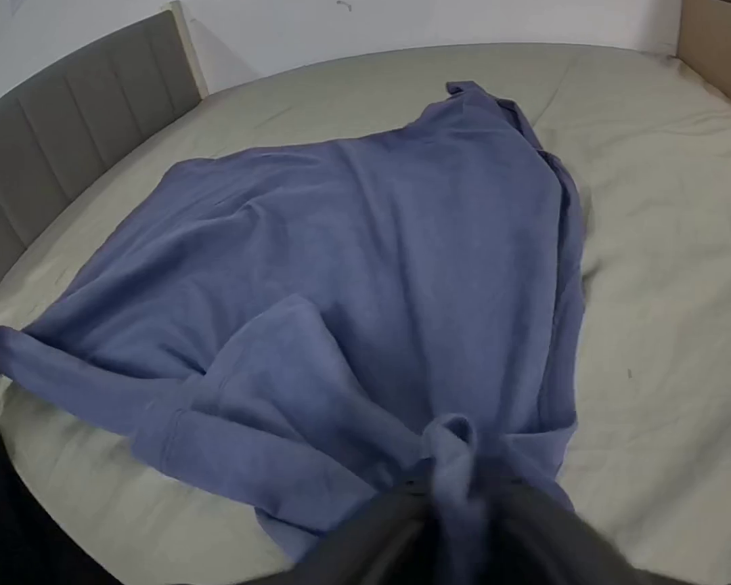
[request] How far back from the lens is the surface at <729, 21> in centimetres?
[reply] Roughly 37.4 centimeters
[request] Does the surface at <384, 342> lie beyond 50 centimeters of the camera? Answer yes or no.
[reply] No
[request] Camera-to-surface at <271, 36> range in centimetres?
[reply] Roughly 103.0 centimeters
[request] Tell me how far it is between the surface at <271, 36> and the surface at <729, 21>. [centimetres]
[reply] Roughly 121.0 centimeters
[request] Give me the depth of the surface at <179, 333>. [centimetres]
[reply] Roughly 28.7 centimeters
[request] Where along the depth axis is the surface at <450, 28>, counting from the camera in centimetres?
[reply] Roughly 87.2 centimeters
